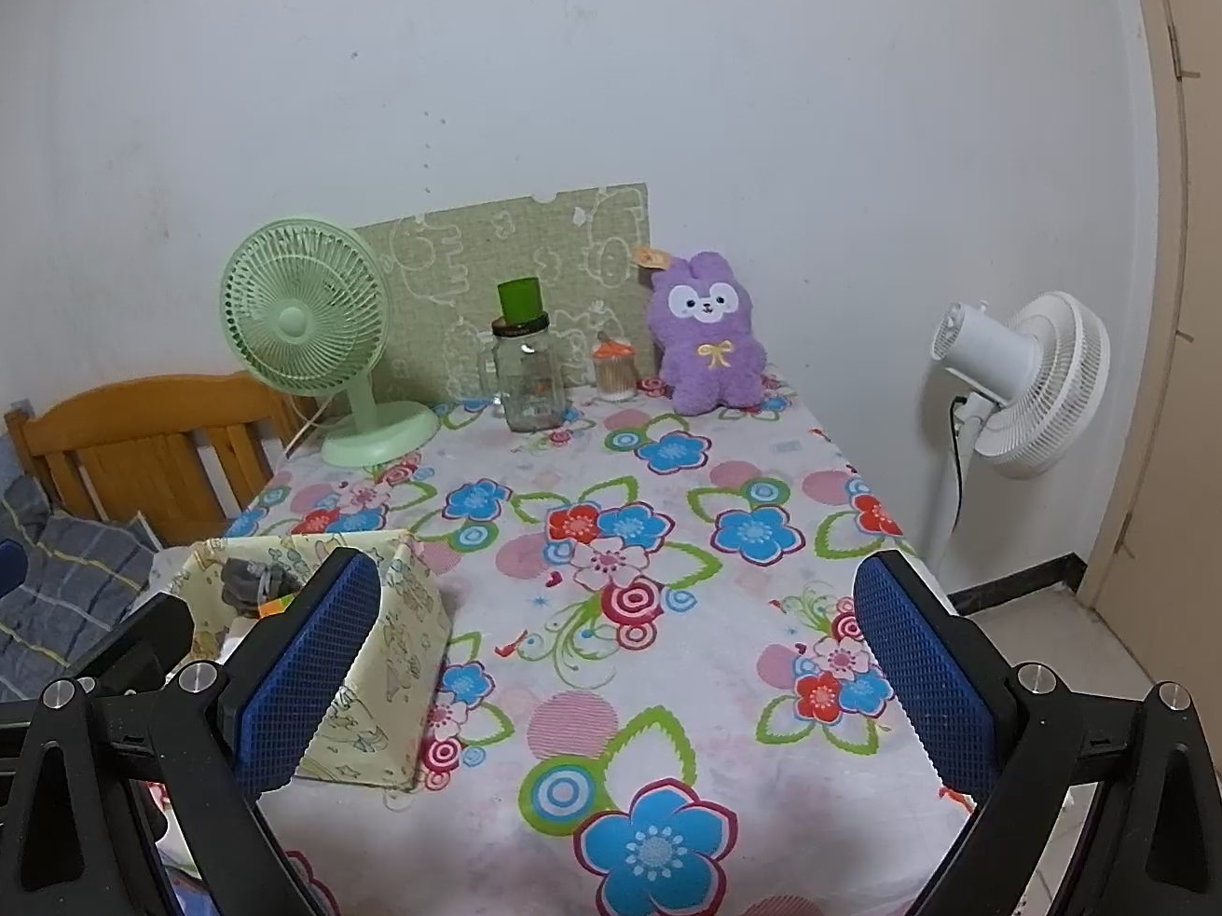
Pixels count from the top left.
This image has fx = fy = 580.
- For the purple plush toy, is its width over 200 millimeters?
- No.
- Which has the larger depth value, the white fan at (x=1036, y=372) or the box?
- I think the white fan.
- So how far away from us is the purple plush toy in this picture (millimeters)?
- 718 millimeters, roughly.
